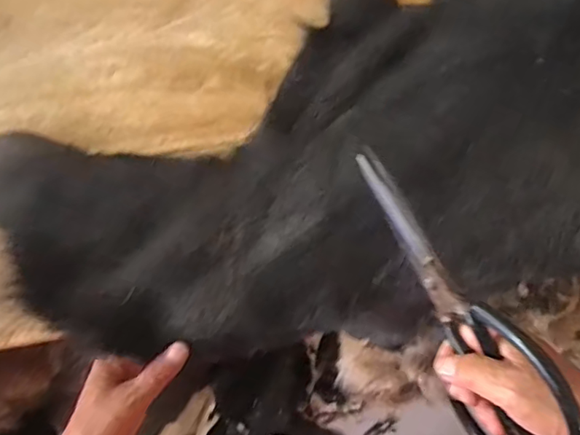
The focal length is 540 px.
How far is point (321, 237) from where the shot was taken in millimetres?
452

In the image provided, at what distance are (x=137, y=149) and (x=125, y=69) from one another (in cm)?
9.3

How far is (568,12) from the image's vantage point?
0.488 m

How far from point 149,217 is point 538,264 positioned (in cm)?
33.0

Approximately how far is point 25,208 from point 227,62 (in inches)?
8.51

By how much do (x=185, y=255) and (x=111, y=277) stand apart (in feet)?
0.180

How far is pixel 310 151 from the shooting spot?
486 millimetres

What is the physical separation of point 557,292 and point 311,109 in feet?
2.834

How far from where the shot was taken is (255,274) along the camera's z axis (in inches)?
17.47

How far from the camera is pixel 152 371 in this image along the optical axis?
44.5 centimetres

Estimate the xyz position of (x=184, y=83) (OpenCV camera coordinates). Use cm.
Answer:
(-9.5, -12.8, 54.3)

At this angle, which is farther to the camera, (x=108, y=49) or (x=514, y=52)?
(x=108, y=49)

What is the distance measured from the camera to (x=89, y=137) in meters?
0.534

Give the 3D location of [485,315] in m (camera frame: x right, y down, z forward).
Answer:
(0.117, 0.059, 0.307)

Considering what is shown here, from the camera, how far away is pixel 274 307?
0.440 metres

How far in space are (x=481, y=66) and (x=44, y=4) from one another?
445mm

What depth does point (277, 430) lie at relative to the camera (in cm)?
120.5

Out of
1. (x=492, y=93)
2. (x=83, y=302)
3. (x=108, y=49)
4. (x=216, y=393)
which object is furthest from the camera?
(x=216, y=393)

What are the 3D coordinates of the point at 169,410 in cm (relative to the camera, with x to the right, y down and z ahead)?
(-21.9, 37.1, 111.9)

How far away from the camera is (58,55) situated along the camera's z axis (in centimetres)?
57.9

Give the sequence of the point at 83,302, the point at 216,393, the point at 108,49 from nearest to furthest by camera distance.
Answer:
1. the point at 83,302
2. the point at 108,49
3. the point at 216,393

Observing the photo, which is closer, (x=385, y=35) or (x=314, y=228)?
(x=314, y=228)

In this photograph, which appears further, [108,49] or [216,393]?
[216,393]
